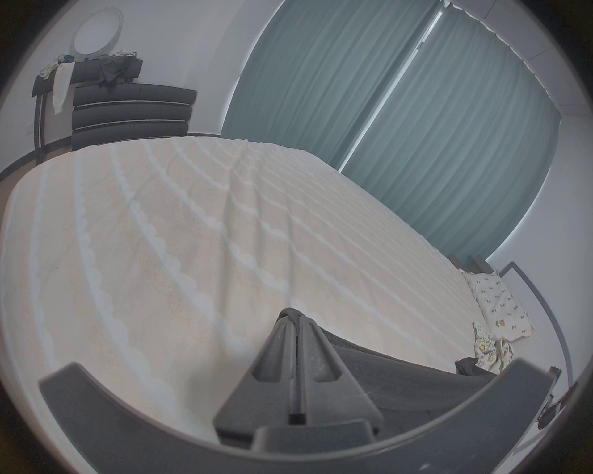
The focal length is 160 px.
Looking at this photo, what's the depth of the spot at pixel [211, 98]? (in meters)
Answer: Approximately 1.300 m.
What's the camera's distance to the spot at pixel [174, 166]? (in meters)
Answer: Approximately 0.262 m.
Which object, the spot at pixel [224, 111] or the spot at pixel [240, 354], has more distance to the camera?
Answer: The spot at pixel [224, 111].
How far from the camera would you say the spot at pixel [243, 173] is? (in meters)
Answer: Approximately 0.360 m.
